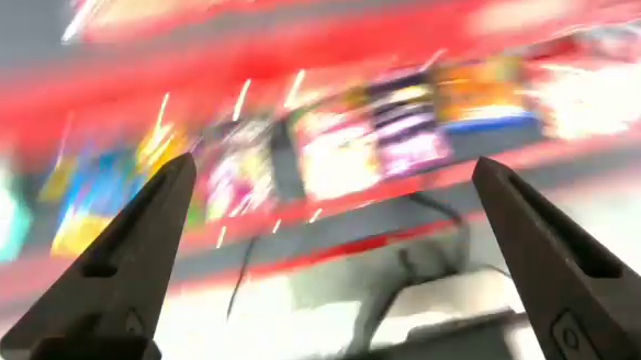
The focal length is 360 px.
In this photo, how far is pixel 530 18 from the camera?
0.243m

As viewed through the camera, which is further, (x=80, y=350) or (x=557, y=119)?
(x=557, y=119)

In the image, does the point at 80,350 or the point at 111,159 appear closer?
the point at 80,350

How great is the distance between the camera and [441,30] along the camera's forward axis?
235 mm

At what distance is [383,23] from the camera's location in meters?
0.225

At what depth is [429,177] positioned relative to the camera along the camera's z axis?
0.636 metres

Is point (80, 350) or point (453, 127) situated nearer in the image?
point (80, 350)

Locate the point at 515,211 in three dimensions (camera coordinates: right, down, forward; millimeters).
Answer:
(55, 9, 105)

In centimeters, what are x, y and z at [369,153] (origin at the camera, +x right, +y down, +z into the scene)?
(8.2, -4.4, 61.8)

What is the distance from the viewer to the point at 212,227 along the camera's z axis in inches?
23.52

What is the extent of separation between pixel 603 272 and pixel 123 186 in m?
0.638

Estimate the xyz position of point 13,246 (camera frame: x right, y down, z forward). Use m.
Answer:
(-0.505, 0.109, 0.580)

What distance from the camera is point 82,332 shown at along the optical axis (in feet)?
0.210

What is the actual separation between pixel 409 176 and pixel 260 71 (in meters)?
0.442

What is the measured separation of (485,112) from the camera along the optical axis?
2.063 feet

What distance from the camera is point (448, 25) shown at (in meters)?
0.233

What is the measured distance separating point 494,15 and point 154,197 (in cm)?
23.5

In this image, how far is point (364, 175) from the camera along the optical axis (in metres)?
0.615

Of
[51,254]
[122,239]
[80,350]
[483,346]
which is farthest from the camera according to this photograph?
[51,254]

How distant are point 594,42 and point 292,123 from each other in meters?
0.561

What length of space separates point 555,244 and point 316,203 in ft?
1.788

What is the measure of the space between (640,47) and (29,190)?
42.83 inches

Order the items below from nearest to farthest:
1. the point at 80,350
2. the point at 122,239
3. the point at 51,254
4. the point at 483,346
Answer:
the point at 80,350, the point at 122,239, the point at 483,346, the point at 51,254
